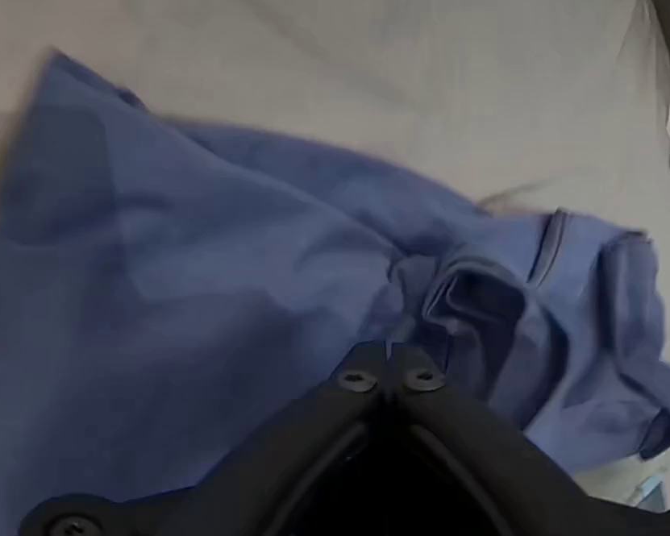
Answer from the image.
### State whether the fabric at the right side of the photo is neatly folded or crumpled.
Crumpled and bunched up

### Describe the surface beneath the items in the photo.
It is a pale, off-white surface that looks like a lightly wrinkled sheet.

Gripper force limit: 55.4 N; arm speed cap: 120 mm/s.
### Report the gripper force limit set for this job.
The gripper force limit is 55.4 N.

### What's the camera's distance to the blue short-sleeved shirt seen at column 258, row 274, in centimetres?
Approximately 15.5 centimetres

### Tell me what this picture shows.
A black two-fingered gripper is positioned over a crumpled blue piece of clothing or fabric lying on a pale, sheet-like surface.

